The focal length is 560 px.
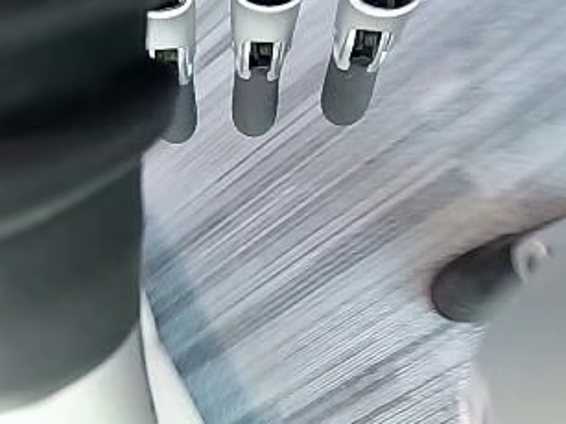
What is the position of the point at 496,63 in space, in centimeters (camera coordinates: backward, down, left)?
(-57.1, -14.8, -21.0)

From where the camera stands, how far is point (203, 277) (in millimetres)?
662

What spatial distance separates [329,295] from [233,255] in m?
0.121

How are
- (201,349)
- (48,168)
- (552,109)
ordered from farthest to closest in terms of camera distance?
(201,349) > (552,109) > (48,168)

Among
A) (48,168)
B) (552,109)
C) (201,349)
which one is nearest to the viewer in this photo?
(48,168)

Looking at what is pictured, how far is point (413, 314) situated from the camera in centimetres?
57.6

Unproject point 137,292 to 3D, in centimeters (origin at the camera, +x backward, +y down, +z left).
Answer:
(-7.7, 1.1, 2.0)

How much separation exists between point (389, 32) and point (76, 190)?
0.359 feet

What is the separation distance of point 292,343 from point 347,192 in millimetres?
174

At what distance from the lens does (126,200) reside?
7.0 centimetres

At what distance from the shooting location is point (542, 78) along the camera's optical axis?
1.829 feet

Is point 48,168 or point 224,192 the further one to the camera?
point 224,192

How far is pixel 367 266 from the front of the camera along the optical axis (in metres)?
0.595

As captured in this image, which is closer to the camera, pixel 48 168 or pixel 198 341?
pixel 48 168

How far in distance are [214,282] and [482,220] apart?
29.5 cm

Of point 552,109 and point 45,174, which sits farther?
point 552,109

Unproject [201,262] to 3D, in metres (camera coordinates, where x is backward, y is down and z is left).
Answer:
(-0.664, 0.060, 0.097)

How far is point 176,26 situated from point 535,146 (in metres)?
0.497

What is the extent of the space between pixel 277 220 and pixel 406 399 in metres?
0.222

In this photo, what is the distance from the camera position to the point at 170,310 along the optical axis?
674 mm

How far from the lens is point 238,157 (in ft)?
2.169

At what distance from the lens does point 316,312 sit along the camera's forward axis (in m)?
0.610

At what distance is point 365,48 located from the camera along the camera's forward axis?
153 millimetres
